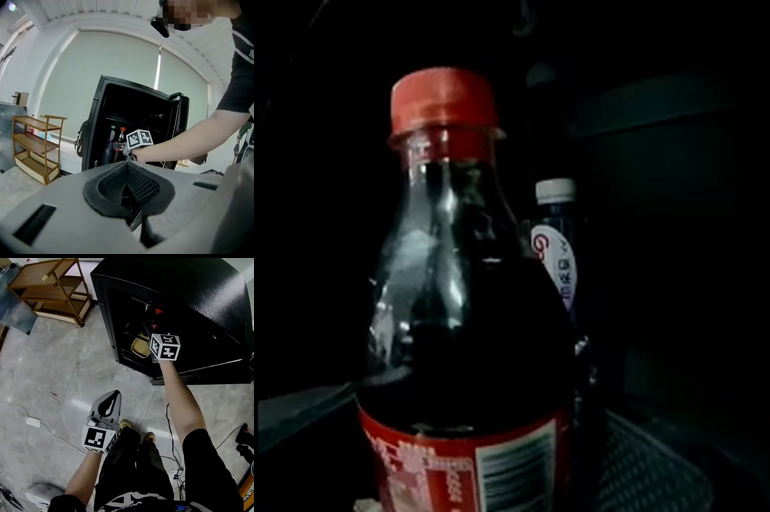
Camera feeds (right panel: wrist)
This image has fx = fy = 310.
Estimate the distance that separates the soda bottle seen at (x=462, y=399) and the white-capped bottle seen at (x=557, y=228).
around 17.2 centimetres

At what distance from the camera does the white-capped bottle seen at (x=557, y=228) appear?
around 21.9 centimetres

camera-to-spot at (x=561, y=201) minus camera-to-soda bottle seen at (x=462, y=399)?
around 16.8 centimetres

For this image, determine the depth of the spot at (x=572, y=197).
around 22.8 centimetres

